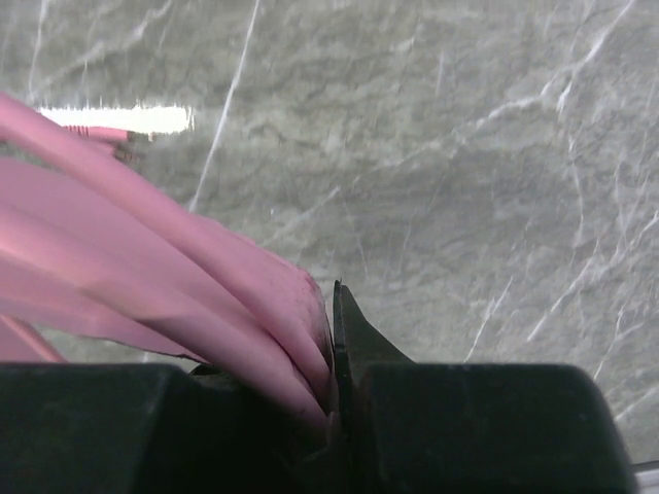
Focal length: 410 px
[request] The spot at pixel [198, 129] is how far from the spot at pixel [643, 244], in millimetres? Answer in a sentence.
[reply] The distance of the spot at pixel [643, 244] from the spot at pixel [198, 129] is about 349 millimetres.
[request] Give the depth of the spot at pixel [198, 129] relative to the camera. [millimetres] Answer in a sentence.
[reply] The spot at pixel [198, 129] has a depth from the camera of 248 millimetres.
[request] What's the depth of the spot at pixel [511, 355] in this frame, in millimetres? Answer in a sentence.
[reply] The estimated depth of the spot at pixel [511, 355] from the camera is 324 millimetres.
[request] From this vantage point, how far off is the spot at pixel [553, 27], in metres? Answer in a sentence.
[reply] The distance between the lens and the spot at pixel [553, 27] is 0.27 metres.
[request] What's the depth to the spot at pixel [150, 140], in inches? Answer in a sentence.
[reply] From the lens, the spot at pixel [150, 140] is about 10 inches away.
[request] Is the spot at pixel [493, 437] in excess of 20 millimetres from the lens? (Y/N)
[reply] Y.
